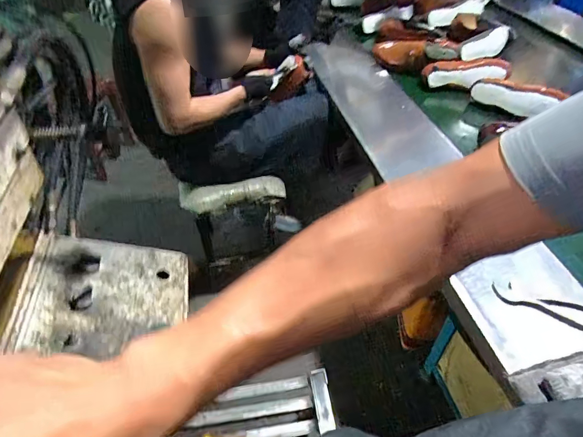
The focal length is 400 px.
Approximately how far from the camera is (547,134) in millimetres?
244

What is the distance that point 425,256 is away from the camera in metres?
0.268

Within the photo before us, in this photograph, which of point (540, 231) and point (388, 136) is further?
point (388, 136)

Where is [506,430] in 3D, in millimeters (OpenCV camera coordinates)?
(237, 233, 437)

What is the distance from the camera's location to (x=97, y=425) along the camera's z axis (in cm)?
21.1

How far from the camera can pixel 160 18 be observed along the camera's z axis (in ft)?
2.943

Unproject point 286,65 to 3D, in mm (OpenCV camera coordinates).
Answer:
(-15, -466, 1209)

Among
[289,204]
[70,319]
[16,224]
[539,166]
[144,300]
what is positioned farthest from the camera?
[289,204]

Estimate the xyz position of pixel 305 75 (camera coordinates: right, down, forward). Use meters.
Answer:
(0.045, -0.448, 1.245)

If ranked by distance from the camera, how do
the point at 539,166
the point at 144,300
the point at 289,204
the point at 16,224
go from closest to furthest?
the point at 539,166, the point at 16,224, the point at 144,300, the point at 289,204

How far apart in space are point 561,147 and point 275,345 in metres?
0.209

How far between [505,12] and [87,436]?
2.340 metres

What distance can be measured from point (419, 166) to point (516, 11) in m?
1.086

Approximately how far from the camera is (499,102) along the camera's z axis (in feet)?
4.222

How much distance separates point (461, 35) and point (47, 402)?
1851mm

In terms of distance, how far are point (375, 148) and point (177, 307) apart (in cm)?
106.6

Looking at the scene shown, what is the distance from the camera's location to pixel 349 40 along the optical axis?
63.08 inches

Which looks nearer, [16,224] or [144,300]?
[16,224]

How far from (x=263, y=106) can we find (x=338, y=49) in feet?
1.823

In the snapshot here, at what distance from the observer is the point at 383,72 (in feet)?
4.433

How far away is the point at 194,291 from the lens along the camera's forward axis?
1465 millimetres

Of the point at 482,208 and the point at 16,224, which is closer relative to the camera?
the point at 482,208

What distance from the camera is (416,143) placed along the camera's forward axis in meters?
1.506
